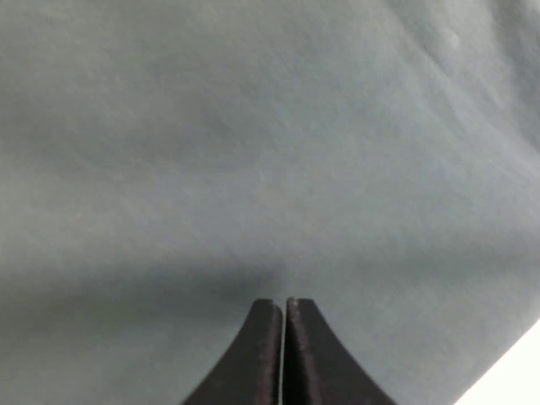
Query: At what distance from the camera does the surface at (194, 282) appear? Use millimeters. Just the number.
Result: 132
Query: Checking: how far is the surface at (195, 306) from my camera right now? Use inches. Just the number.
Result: 5.2
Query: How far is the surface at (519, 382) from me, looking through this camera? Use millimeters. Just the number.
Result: 169
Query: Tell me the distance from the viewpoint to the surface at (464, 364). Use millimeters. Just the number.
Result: 160
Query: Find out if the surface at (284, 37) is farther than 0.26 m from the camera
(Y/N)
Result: N
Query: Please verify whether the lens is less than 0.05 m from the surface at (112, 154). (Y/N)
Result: N
